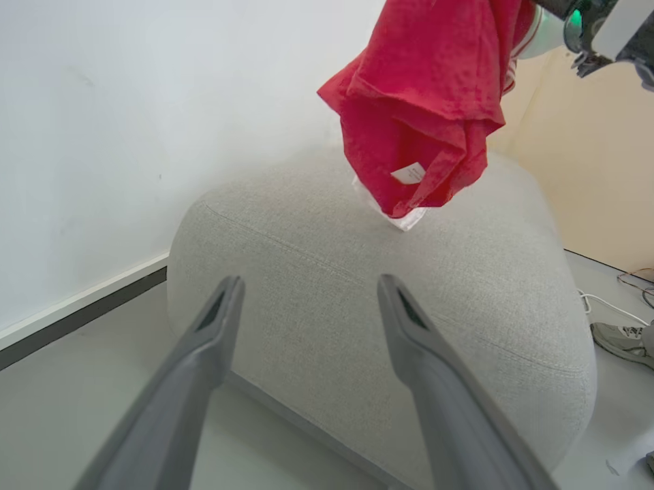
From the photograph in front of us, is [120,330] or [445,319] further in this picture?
[120,330]

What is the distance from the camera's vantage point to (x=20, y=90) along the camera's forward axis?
15.06 inches

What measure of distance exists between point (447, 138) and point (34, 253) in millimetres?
588

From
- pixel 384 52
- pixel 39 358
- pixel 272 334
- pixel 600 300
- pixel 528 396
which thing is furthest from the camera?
pixel 600 300

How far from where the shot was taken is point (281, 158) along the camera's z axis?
1032mm

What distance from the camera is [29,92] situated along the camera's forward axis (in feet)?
1.28

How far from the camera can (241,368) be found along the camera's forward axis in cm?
46.0

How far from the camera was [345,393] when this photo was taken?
0.39m

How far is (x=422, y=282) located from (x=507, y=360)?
0.11 meters

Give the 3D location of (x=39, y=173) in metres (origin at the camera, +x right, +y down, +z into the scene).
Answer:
(-0.410, -0.104, 0.437)

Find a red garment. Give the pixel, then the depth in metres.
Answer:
(423, 102), 0.278 metres

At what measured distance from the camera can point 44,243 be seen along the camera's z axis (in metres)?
0.48

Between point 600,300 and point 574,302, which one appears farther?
point 600,300

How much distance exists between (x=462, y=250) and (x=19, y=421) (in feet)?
2.18

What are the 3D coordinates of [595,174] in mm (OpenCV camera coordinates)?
(1061, -278, 1363)

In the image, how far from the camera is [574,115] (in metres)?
1.30

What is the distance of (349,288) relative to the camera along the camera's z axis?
1.220 ft

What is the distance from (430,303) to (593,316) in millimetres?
1077
